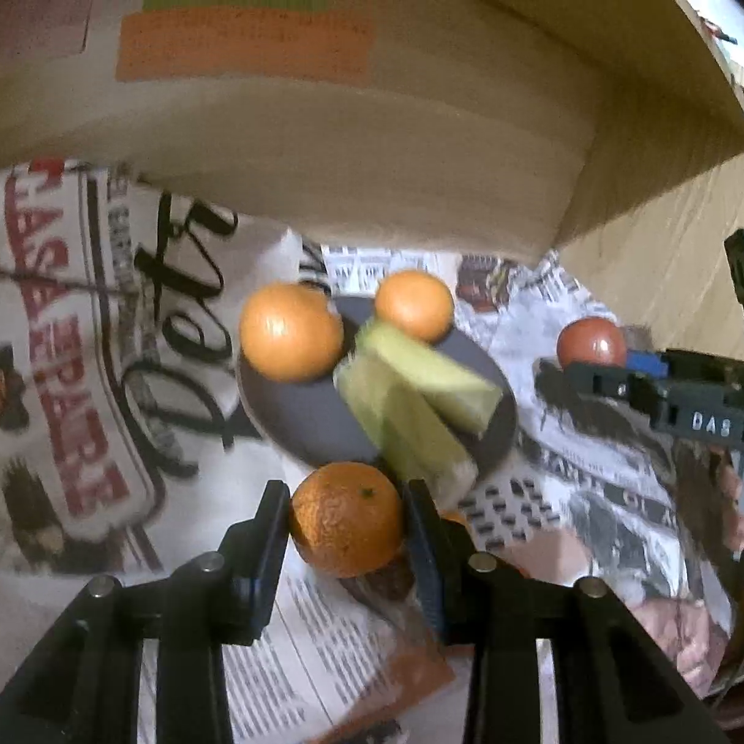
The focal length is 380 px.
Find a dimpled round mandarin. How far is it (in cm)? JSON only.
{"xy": [348, 519], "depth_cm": 10.0}
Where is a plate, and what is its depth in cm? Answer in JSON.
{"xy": [287, 423], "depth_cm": 21.5}
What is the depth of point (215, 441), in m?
0.209
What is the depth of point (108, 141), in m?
0.202
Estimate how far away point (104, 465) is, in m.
0.180
